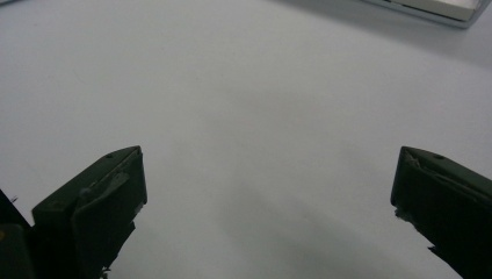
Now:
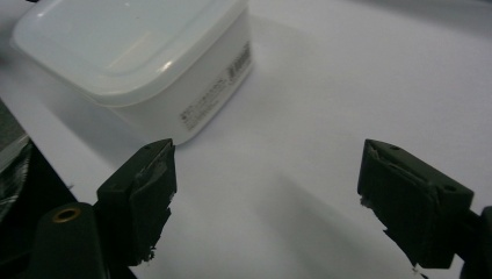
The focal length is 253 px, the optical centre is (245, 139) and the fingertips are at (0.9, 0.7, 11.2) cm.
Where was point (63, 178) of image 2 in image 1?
[4, 191]
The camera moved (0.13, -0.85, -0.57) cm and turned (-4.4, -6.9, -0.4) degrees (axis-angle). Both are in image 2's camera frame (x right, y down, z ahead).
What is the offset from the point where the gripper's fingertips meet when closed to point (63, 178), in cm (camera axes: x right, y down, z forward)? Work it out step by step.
In image 1: (4, 191)
Lens distortion: small
Without the rotation = (4, 191) rotated by (4.4, 6.9, 0.4) degrees = (58, 166)
Parallax in y = 166 - 178 = -12 px
Pixels from centre = 166 - 139 = 27 px
Depth = (focal length * move down - pixels from centre * move ahead) / parallax = (253 * (-0.85) - 27 * (-0.57)) / (-12) = (-215.05 - (-15.39)) / (-12) = -199.66 / (-12) = 16.6 cm
Right of the camera ~ -12.1 cm
Down from the camera ~ 2.6 cm
Offset = (right, down, depth) - fingertips = (-12.1, 2.6, 16.6) - (0.9, 0.7, 11.2) = (-13.0, 1.9, 5.4) cm
Would closing now pinch that exact spot? no
